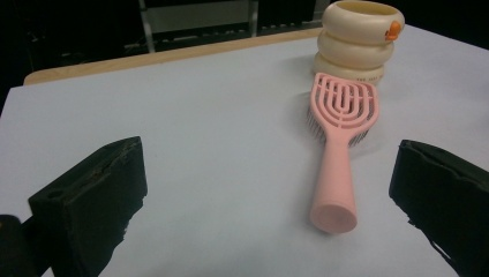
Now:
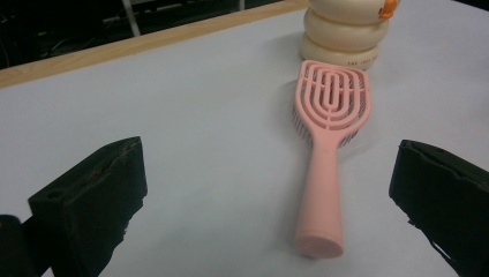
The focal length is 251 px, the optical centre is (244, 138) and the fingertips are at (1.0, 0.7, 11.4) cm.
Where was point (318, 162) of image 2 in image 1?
[332, 152]
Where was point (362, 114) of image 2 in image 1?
[371, 118]
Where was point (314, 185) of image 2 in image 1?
[329, 168]
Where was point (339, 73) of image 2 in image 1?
[350, 84]
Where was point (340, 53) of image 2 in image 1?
[350, 70]
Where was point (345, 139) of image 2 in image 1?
[356, 137]
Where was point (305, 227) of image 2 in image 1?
[322, 199]
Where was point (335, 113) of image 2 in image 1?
[346, 115]
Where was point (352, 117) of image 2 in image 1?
[361, 119]
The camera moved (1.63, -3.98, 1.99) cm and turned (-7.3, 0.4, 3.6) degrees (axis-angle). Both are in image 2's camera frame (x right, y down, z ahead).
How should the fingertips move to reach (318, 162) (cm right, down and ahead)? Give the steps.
Same point in image 1: (332, 152)
Lens distortion: small
With the camera's turn undone = (332, 152) rotated by (7.3, -0.4, -3.6) degrees = (330, 114)
Parallax in y = 114 - 162 = -48 px
Pixels from centre = 114 - 138 = -24 px
Depth = (focal length * move down - pixels from centre * move ahead) / parallax = (251 * (-3.98) - (-24) * 1.99) / (-48) = (-998.98 - (-47.76)) / (-48) = -951.22 / (-48) = 19.8 cm
Right of the camera = (x - centre x) * depth / focal length = (318 - 244) * 19.8 / 251 = 5.8 cm
Down from the camera = (y - centre y) * depth / focal length = (162 - 138) * 19.8 / 251 = 1.9 cm
Offset = (right, down, depth) - fingertips = (5.8, 1.9, 19.8) - (1.0, 0.7, 11.4) = (4.8, 1.2, 8.4) cm
Between the fingers? no
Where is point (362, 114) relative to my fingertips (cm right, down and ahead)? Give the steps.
Same point in image 1: (371, 118)
Lens distortion: small
With the camera's turn undone = (371, 118) rotated by (7.3, -0.4, -3.6) degrees = (369, 77)
Parallax in y = 77 - 114 = -37 px
Pixels from centre = 77 - 138 = -61 px
Depth = (focal length * move down - pixels from centre * move ahead) / parallax = (251 * (-3.98) - (-61) * 1.99) / (-37) = (-998.98 - (-121.39)) / (-37) = -877.59 / (-37) = 23.7 cm
Right of the camera = (x - centre x) * depth / focal length = (362 - 244) * 23.7 / 251 = 11.1 cm
Down from the camera = (y - centre y) * depth / focal length = (114 - 138) * 23.7 / 251 = -2.3 cm
Offset = (right, down, depth) - fingertips = (11.1, -2.3, 23.7) - (1.0, 0.7, 11.4) = (10.1, -3.0, 12.3) cm
Between the fingers? no
